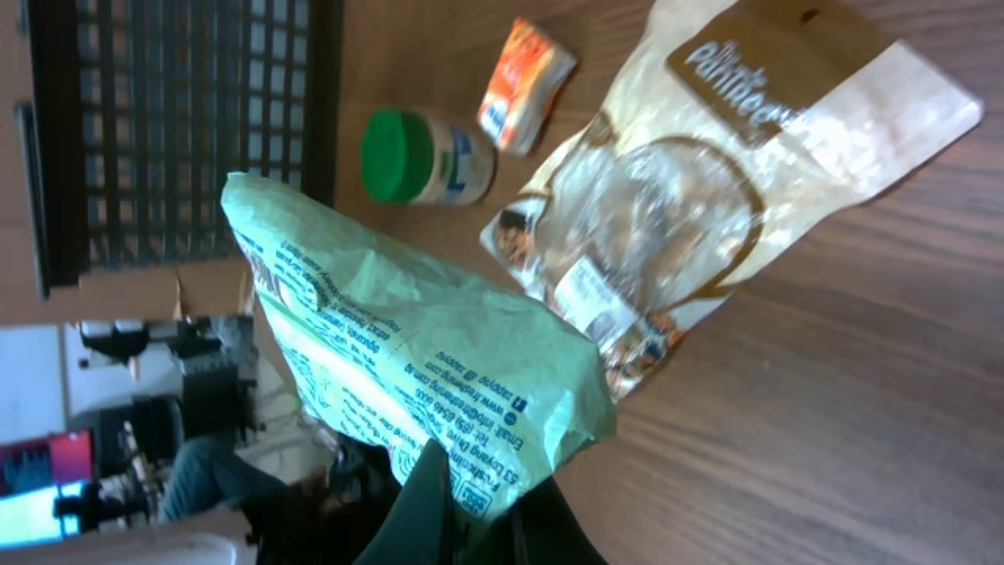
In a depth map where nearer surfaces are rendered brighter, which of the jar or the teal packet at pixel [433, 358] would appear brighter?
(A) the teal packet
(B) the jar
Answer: A
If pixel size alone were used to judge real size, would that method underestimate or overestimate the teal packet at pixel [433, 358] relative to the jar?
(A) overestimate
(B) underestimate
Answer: A
